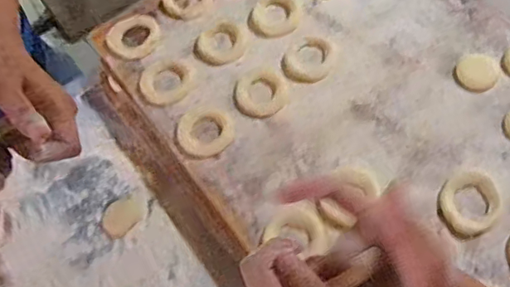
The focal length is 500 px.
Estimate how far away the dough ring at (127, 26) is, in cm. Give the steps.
Endpoints: (104, 37), (159, 37)
Actual size ~ 7.0 cm
Size in pixels = 159 - 104 = 55 px
Depth = focal length * actual size / size in pixels = 500 * 7.0 / 55 = 63.6 cm
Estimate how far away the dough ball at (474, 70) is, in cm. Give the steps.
Endpoints: (452, 74), (501, 74)
Actual size ~ 5.9 cm
Size in pixels = 501 - 452 = 49 px
Depth = focal length * actual size / size in pixels = 500 * 5.9 / 49 = 60.2 cm
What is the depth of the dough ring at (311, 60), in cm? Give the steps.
Endpoints: (281, 59), (333, 59)
Actual size ~ 6.4 cm
Size in pixels = 333 - 281 = 52 px
Depth = focal length * actual size / size in pixels = 500 * 6.4 / 52 = 61.5 cm
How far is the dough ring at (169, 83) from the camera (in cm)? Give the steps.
Endpoints: (138, 83), (192, 83)
Actual size ~ 6.7 cm
Size in pixels = 192 - 138 = 54 px
Depth = focal length * actual size / size in pixels = 500 * 6.7 / 54 = 62.0 cm
